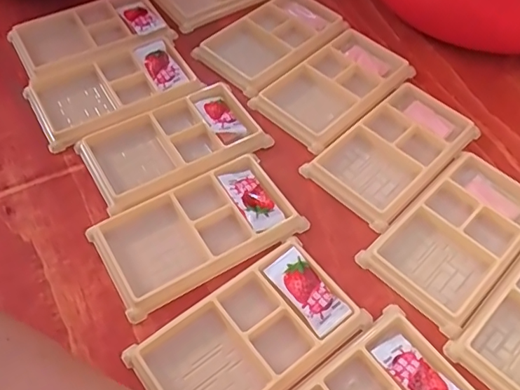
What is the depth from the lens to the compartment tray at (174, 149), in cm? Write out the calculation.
Edge pixels: (92, 179), (247, 111)
Physical size across the line of sight ≈ 13.4 cm
Apparent size = √((247 - 92)² + (179 - 111)²) = 169 px
Focal length ≈ 510 px
Distance from the camera = focal length × physical size / apparent size = 510 × 13.4 / 169 = 40.4 cm
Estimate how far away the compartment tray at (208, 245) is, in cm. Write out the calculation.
Edge pixels: (111, 277), (281, 192)
Physical size across the line of sight ≈ 13.4 cm
Apparent size = √((281 - 111)² + (277 - 192)²) = 190 px
Distance from the camera = focal length × physical size / apparent size = 510 × 13.4 / 190 = 36.0 cm
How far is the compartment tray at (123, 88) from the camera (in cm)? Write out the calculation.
Edge pixels: (37, 120), (179, 55)
Physical size across the line of sight ≈ 13.5 cm
Apparent size = √((179 - 37)² + (120 - 55)²) = 156 px
Distance from the camera = focal length × physical size / apparent size = 510 × 13.5 / 156 = 44.1 cm
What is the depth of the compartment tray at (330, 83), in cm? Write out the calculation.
Edge pixels: (282, 129), (383, 46)
Physical size across the line of sight ≈ 11.4 cm
Apparent size = √((383 - 282)² + (129 - 46)²) = 131 px
Distance from the camera = focal length × physical size / apparent size = 510 × 11.4 / 131 = 44.4 cm
